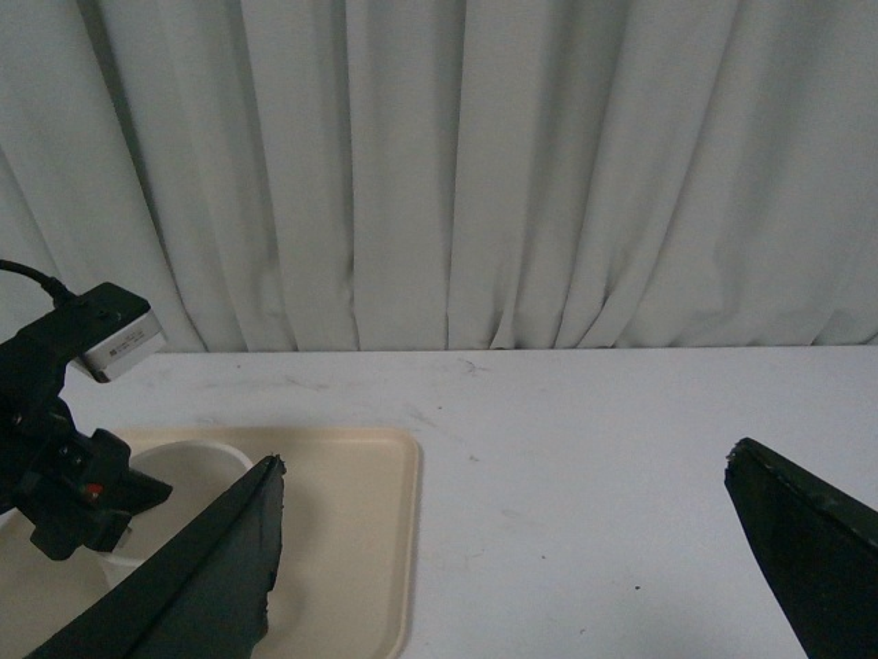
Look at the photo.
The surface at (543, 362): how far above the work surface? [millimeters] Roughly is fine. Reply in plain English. Measured up from the work surface, the surface at (543, 362) is at 0 millimeters.
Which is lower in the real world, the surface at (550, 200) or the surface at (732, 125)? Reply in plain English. The one that's lower is the surface at (550, 200).
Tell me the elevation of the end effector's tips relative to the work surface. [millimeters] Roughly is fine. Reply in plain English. To bring its tips level with the work surface, the hand must descend 268 millimeters.
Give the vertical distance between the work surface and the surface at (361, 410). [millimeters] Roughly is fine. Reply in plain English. Relative to the work surface, the height of the surface at (361, 410) is 0 millimeters.
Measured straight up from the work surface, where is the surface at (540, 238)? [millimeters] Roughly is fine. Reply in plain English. The surface at (540, 238) is 143 millimeters above the work surface.
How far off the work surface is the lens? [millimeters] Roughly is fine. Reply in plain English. The camera is 338 millimeters above the work surface.
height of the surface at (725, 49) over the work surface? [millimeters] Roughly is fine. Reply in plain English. Measured up from the work surface, the surface at (725, 49) is at 317 millimeters.
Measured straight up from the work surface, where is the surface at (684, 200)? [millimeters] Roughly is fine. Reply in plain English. The surface at (684, 200) is 186 millimeters above the work surface.
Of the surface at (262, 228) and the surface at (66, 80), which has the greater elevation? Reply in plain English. The one that's higher is the surface at (66, 80).
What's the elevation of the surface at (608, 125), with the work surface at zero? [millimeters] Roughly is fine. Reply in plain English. Measured up from the work surface, the surface at (608, 125) is at 257 millimeters.
